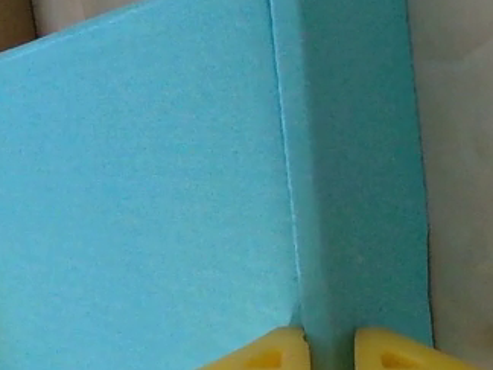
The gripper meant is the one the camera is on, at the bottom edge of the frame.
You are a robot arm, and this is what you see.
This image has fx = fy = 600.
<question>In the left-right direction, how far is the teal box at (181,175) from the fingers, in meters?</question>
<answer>0.029 left</answer>
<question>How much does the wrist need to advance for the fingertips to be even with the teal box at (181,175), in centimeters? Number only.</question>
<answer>3.1</answer>
